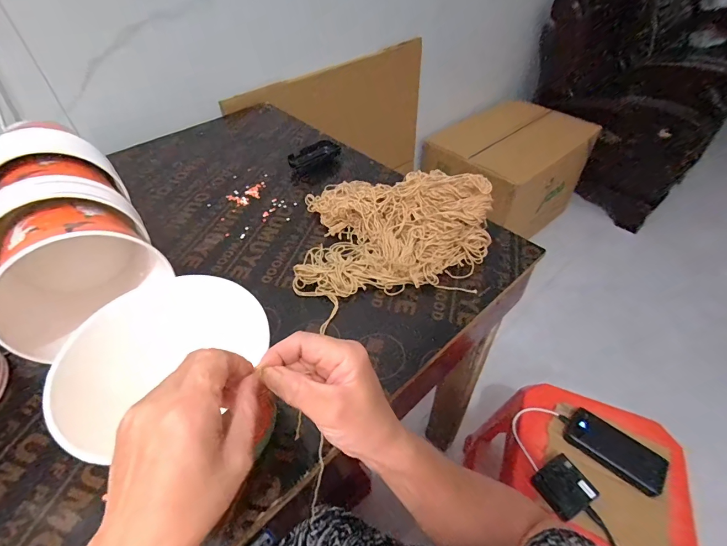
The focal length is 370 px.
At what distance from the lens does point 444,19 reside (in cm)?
164.0

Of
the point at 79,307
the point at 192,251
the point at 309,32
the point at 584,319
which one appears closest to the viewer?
the point at 79,307

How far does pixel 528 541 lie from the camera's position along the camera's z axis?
30.9 centimetres

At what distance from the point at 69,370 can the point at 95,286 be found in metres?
0.261

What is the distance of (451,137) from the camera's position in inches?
71.91

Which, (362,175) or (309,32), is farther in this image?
(309,32)

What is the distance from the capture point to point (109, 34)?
77.1 centimetres

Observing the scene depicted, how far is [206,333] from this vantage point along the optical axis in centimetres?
31.8

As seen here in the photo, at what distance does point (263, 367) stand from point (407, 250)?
309 mm

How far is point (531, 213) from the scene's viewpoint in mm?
1594

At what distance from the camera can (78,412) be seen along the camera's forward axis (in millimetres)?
262

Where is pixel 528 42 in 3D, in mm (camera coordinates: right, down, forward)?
(671, -937, 1494)

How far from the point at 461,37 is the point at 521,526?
6.058 ft

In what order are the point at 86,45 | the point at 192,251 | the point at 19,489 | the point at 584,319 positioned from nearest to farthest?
the point at 19,489 < the point at 192,251 < the point at 86,45 < the point at 584,319

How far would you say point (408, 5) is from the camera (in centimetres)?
177.0

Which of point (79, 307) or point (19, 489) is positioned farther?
point (79, 307)

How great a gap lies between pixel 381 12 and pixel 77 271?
2.005m

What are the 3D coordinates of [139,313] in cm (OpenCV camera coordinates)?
(-19.9, 3.6, 32.7)

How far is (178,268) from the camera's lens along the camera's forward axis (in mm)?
551

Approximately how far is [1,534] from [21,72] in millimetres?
753

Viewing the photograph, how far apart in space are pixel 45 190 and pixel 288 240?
300 mm

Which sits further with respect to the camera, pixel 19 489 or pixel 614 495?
pixel 614 495

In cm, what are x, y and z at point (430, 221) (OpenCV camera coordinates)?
(9.9, -7.5, 54.1)
